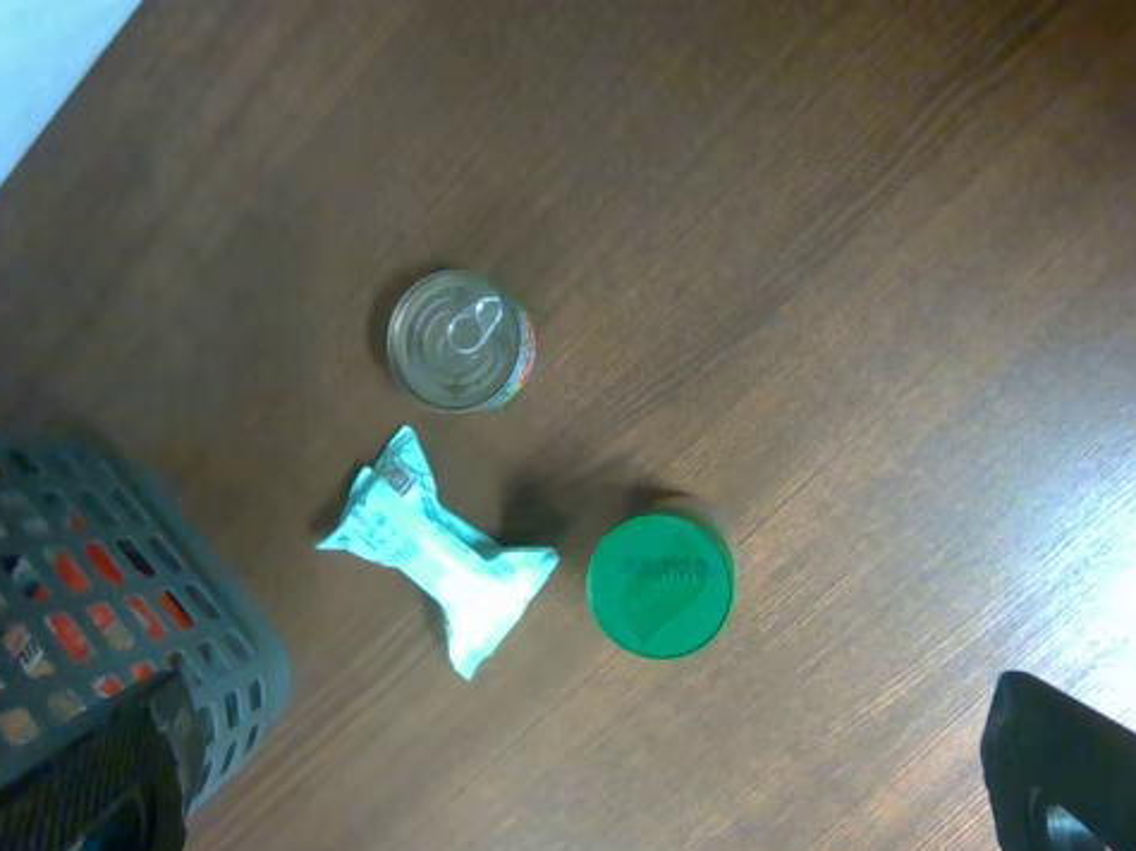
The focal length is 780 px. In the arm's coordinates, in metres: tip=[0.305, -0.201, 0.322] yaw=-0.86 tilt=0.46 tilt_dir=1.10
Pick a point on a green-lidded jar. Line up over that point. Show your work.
Green-lidded jar: at (663, 560)
Spot straight below the gripper: (712, 491)
Gap right in the picture ≈ -0.017 m
Gap up in the picture ≈ -0.025 m
Picture right, in the arm's axes = (cos(yaw), sin(yaw)) = (cos(-0.86), sin(-0.86)) = (0.652, -0.758)
Picture up, in the arm's axes = (-sin(yaw), cos(yaw)) = (0.758, 0.652)
Move = gap right × picture right + gap up × picture up = -0.017 × (0.652, -0.758) + (-0.025) × (0.758, 0.652) = (-0.030, -0.003) m
New position = tip + move = (0.305, -0.201) + (-0.030, -0.003) = (0.275, -0.204) m
Length of the move = √((-0.030)² + (-0.003)²) = 0.030 m
Lined up before moving (within 0.02 m)? 0.030 ≥ 0.02, so no
